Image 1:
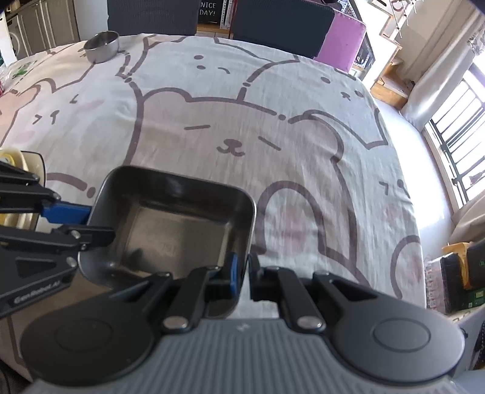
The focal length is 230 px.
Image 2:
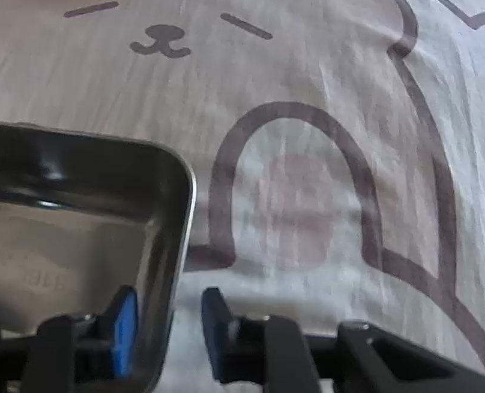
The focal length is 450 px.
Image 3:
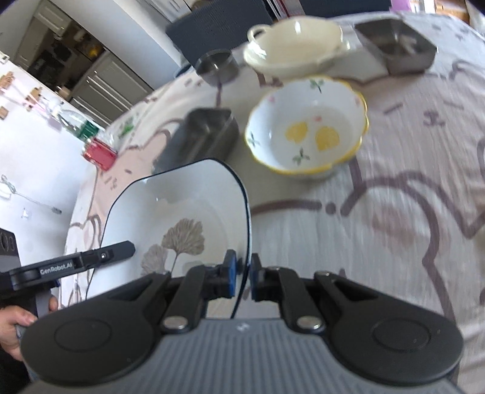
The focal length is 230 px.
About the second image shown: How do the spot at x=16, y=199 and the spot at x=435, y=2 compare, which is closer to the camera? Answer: the spot at x=16, y=199
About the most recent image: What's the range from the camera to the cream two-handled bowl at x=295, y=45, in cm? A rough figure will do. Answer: 40 cm
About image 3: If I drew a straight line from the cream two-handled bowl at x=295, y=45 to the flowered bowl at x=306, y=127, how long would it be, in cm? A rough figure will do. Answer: 27 cm
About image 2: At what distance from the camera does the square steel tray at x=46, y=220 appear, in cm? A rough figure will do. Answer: 18 cm
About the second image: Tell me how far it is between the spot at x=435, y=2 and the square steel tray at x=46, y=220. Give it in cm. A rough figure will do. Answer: 31 cm
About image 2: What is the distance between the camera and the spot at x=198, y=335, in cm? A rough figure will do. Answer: 18 cm
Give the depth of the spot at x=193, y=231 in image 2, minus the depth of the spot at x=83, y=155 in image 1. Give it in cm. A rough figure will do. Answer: -4 cm
